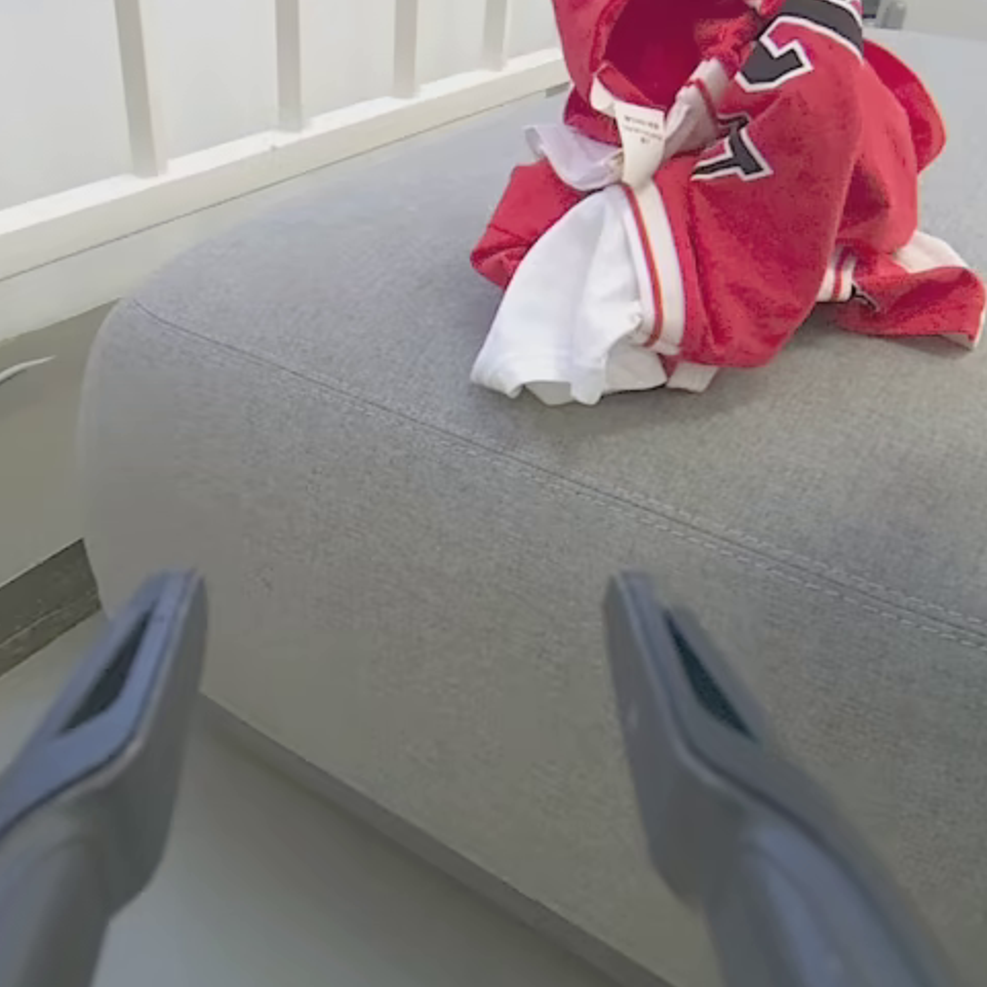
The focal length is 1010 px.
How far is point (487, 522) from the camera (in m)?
0.40
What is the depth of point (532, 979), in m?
0.56
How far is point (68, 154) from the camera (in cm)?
102.2
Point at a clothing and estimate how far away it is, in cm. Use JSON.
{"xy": [741, 146], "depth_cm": 36.2}
